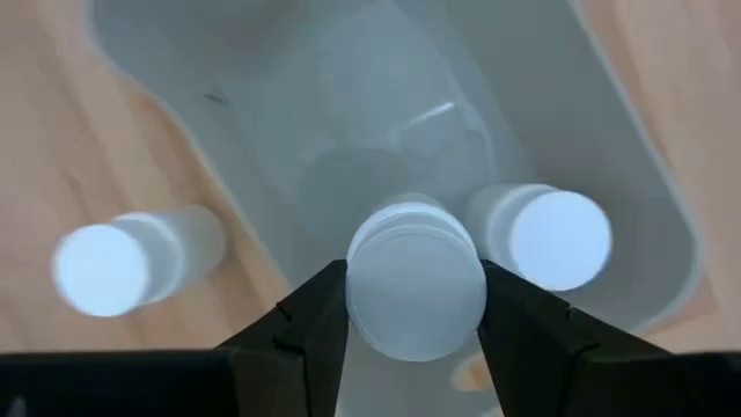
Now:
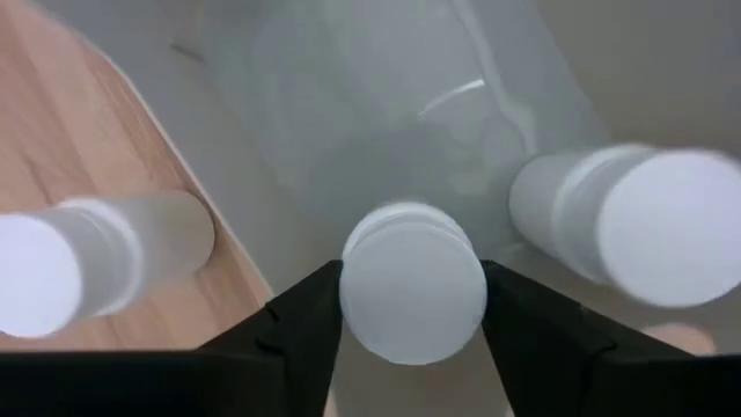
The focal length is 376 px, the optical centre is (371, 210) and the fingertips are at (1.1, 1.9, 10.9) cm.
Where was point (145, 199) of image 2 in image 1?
[177, 212]
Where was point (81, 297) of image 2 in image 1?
[146, 285]
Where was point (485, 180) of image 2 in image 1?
[454, 188]
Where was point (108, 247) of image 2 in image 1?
[163, 249]
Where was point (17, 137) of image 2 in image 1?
[64, 162]
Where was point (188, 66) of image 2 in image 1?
[217, 110]
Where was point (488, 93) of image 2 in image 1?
[456, 114]
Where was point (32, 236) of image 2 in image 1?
[111, 242]
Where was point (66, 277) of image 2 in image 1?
[134, 272]
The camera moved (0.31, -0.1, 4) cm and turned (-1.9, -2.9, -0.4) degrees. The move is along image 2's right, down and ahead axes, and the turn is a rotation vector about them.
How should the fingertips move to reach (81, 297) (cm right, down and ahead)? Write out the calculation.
Same point in image 1: (146, 285)
Lens distortion: small
Corrected for the turn = (146, 285) rotated by (1.9, 2.9, 0.4) degrees = (172, 269)
Shift in x = 172 − 81 = 91 px
Pixels from centre = 172 − 371 = -199 px
Depth = (focal length × move right − pixels from centre × move ahead) ÷ shift = (376 × 0.31 − (-199) × 4) ÷ 91 = (116.56 − (-796)) ÷ 91 = 912.56 ÷ 91 = 10.0 cm
Right of the camera = (x − centre x) × depth ÷ focal length = (81 − 371) × 10.0 ÷ 376 = -7.7 cm
Down from the camera = (y − centre y) × depth ÷ focal length = (297 − 210) × 10.0 ÷ 376 = 2.3 cm
From the fingertips = (right, down, depth) − fingertips = (-7.7, 2.3, 10.0) − (1.1, 1.9, 10.9) = (-8.8, 0.4, -0.9) cm
Would the fingertips close on that exact spot? no
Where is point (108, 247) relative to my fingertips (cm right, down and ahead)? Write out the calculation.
Same point in image 1: (163, 249)
Lens distortion: small
Corrected for the turn = (163, 249) rotated by (1.9, 2.9, 0.4) degrees = (188, 234)
Shift in x = 188 − 108 = 80 px
Pixels from centre = 188 − 371 = -183 px
Depth = (focal length × move right − pixels from centre × move ahead) ÷ shift = (376 × 0.31 − (-183) × 4) ÷ 80 = (116.56 − (-732)) ÷ 80 = 848.56 ÷ 80 = 10.6 cm
Right of the camera = (x − centre x) × depth ÷ focal length = (108 − 371) × 10.6 ÷ 376 = -7.4 cm
Down from the camera = (y − centre y) × depth ÷ focal length = (247 − 210) × 10.6 ÷ 376 = 1.0 cm
From the fingertips = (right, down, depth) − fingertips = (-7.4, 1.0, 10.6) − (1.1, 1.9, 10.9) = (-8.5, -0.9, -0.3) cm
Would the fingertips close on that exact spot? no
